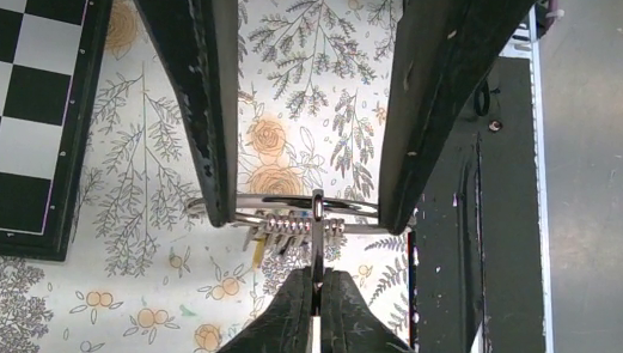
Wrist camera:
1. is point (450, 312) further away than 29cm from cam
yep
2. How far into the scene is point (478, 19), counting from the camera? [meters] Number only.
0.092
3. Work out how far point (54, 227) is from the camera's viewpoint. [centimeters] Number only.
33.0
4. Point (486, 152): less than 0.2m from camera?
nope
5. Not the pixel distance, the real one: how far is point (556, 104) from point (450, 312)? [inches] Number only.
8.6
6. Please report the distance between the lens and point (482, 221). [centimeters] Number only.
42.6
